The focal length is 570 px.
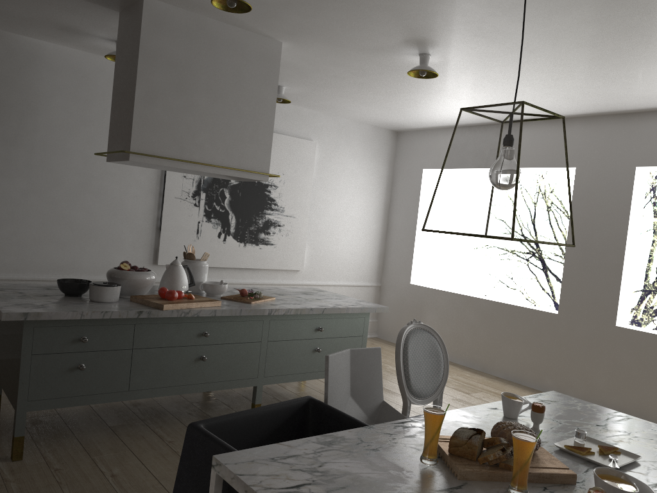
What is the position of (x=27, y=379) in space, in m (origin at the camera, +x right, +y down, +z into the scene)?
(-1.40, 0.62, 2.65)

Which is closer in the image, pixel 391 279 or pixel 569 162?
pixel 569 162

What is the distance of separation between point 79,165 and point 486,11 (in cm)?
323

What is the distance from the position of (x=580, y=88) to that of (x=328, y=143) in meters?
2.63

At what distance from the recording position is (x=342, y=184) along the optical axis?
240 inches

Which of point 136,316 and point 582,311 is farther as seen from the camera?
point 582,311

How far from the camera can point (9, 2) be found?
3.42m

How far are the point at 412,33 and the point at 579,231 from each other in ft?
8.21

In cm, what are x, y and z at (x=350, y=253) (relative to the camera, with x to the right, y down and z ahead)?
(24, 8, 627)

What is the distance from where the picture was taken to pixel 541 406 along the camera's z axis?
207cm

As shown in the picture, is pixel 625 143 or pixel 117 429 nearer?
pixel 117 429

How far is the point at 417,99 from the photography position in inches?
190

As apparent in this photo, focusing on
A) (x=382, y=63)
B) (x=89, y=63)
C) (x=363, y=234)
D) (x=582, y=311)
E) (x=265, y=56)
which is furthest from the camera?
(x=363, y=234)

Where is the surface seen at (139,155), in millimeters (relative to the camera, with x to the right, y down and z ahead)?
(-1027, -497, 3093)

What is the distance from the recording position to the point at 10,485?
7.99 ft

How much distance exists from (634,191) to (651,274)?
74cm

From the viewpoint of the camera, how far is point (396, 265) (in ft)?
21.1

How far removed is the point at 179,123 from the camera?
10.7 feet

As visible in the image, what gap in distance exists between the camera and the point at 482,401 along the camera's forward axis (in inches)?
175

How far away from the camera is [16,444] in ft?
8.69

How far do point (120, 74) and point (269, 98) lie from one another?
887 millimetres

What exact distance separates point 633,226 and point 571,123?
102 centimetres

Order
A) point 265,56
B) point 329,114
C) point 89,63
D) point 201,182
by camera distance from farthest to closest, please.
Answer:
1. point 329,114
2. point 201,182
3. point 89,63
4. point 265,56
